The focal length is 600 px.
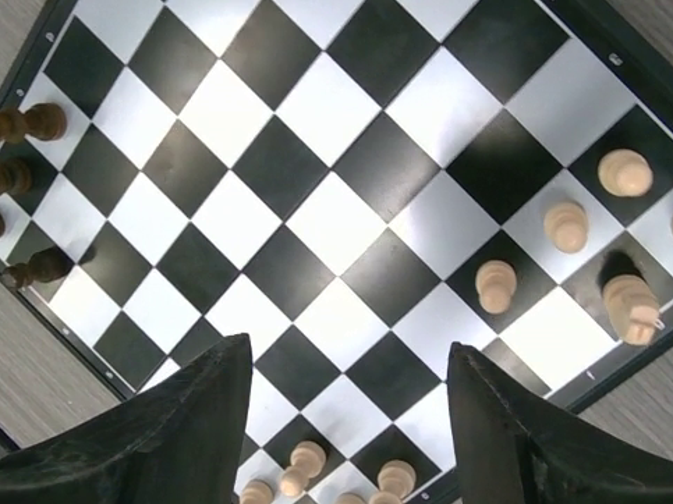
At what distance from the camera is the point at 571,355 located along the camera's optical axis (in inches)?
9.21

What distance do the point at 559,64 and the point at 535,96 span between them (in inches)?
0.51

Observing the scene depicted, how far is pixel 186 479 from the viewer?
0.09 m

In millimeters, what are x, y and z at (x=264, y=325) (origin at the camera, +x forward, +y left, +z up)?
(275, 33, -33)

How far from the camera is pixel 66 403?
1.144ft

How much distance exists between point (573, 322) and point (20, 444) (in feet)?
1.09

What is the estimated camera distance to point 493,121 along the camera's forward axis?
0.22m

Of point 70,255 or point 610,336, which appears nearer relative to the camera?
point 610,336

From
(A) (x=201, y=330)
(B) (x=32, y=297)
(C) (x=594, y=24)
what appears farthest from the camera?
(B) (x=32, y=297)

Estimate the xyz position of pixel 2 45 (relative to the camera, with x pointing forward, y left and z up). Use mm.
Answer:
(302, 162, 100)

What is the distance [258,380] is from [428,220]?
11.3 cm

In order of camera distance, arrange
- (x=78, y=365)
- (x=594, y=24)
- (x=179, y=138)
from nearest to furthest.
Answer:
(x=594, y=24), (x=179, y=138), (x=78, y=365)

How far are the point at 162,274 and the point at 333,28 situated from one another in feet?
0.44

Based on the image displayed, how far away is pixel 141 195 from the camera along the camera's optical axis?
0.913 feet

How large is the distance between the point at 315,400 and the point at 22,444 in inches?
8.31

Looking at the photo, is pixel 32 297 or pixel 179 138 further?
pixel 32 297

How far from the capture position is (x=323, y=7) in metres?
0.23

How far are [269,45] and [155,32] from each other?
51mm

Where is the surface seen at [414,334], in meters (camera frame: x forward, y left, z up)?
(0.253, -0.033, -0.035)

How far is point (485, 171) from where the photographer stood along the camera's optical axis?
0.23 metres

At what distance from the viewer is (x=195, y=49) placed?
253mm

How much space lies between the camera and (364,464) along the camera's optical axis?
0.28 meters

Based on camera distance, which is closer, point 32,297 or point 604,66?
point 604,66
